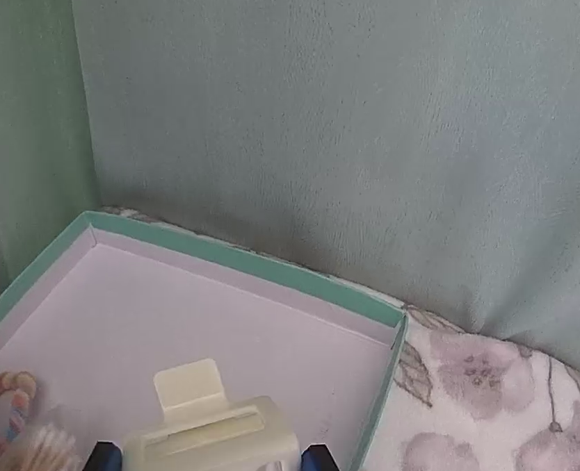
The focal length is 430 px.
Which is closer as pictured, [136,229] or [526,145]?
[526,145]

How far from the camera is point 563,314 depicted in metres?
0.21

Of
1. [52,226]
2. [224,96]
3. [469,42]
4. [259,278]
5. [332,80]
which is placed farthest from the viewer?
[52,226]

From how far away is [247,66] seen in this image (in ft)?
0.64

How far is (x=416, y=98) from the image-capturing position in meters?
0.18

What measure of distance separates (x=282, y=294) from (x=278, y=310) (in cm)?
1.0

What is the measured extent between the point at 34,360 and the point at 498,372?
28.9 centimetres

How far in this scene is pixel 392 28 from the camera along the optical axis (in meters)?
0.16

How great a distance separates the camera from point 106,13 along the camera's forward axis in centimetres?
19.2

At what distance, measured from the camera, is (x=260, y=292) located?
263mm

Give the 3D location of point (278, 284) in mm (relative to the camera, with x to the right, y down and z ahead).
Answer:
(-7, 29, 255)

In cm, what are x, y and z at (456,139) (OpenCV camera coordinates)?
(7.8, -4.8, 18.6)

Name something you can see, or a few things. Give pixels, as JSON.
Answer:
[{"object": "teal-rimmed box", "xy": [385, 367]}]

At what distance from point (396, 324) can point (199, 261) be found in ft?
0.42

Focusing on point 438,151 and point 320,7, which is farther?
point 438,151

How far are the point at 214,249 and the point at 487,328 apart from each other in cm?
18.1

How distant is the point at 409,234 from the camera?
233 millimetres

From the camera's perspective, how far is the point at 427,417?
0.693 ft
